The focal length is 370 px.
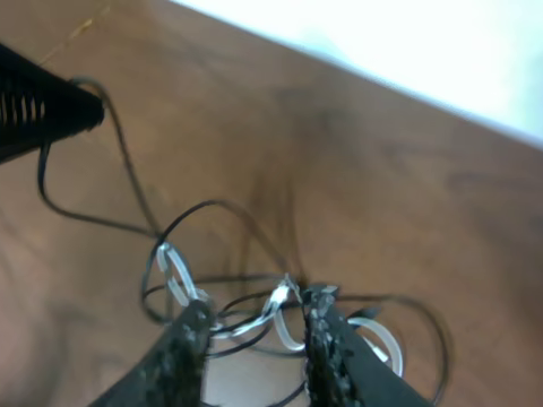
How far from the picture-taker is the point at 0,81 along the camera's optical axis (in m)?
0.171

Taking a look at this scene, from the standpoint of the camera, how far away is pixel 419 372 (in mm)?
394

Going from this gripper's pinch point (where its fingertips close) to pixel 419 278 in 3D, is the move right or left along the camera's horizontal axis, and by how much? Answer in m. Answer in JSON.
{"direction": "right", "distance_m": 0.177}

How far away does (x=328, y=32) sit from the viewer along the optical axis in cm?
57.1

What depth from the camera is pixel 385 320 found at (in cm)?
42.2

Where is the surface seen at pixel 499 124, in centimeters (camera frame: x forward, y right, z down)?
(50.5, 30.5, -10.6)

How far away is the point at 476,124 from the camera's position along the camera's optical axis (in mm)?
511

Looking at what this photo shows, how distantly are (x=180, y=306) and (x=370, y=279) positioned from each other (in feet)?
0.793

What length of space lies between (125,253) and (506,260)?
0.488 meters

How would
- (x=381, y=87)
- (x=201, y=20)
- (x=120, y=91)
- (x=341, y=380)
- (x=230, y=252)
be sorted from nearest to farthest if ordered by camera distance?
(x=341, y=380)
(x=230, y=252)
(x=381, y=87)
(x=120, y=91)
(x=201, y=20)

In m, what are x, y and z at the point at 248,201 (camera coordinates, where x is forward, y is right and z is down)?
(0.524, -0.034, -0.003)

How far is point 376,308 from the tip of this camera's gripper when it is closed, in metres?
0.368

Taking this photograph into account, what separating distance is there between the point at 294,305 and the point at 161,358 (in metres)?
0.397

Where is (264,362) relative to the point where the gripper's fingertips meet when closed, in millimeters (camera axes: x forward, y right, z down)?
(330, -3, 150)

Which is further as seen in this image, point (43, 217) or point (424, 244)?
point (43, 217)

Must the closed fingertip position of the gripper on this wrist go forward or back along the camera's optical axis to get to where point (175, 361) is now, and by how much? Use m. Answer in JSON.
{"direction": "back", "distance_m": 0.031}

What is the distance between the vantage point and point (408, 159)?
506 mm

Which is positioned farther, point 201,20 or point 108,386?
point 201,20

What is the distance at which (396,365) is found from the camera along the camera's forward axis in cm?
40.0

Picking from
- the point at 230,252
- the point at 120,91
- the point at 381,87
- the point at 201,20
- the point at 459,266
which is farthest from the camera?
the point at 201,20

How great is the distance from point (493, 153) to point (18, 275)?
701 millimetres

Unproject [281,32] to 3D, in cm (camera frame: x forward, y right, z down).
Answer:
(64.2, 1.6, -30.1)

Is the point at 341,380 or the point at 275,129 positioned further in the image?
the point at 275,129

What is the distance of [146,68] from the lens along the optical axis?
0.697m

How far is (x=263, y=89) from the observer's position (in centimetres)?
61.4

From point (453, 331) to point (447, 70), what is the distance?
1.075 ft

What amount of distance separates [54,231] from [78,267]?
0.287 ft
